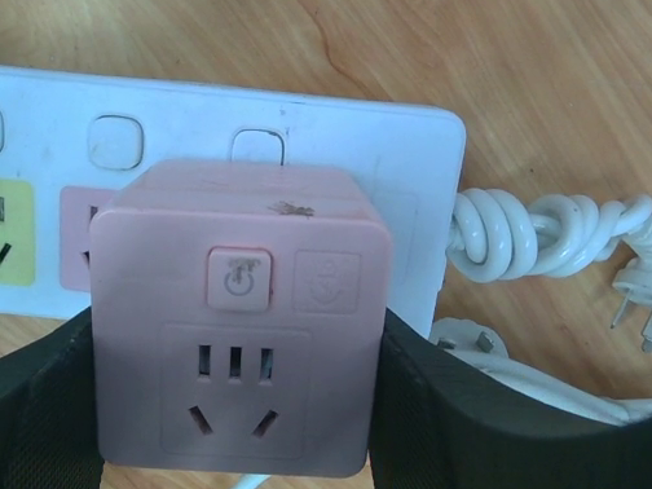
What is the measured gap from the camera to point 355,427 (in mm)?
121

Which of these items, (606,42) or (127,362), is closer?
(127,362)

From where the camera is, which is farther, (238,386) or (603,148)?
(603,148)

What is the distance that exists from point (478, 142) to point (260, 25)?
0.093 meters

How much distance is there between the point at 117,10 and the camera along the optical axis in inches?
7.24

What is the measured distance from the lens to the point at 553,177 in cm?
22.8

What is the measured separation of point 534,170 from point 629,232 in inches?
1.64

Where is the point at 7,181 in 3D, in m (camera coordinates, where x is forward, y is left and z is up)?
(0.156, 0.096, 0.019)

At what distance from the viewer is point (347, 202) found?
0.406 ft

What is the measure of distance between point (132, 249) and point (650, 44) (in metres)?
0.206

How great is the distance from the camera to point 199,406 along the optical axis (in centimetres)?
11.6

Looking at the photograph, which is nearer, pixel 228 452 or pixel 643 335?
pixel 228 452

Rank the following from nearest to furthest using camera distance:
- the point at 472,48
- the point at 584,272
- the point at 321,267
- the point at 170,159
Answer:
the point at 321,267, the point at 170,159, the point at 472,48, the point at 584,272

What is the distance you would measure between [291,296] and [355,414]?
0.030 metres

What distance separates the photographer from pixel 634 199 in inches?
9.05

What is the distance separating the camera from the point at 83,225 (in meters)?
0.161

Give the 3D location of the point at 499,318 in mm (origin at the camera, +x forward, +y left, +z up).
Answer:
(244, -72, -31)

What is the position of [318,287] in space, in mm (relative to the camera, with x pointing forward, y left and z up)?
(112, 2, -9)

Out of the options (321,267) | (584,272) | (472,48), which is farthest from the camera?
(584,272)

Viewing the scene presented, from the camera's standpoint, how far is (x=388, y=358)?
0.109 metres

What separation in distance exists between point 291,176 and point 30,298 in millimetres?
92

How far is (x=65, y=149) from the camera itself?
6.14 inches

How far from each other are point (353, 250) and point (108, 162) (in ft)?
0.287
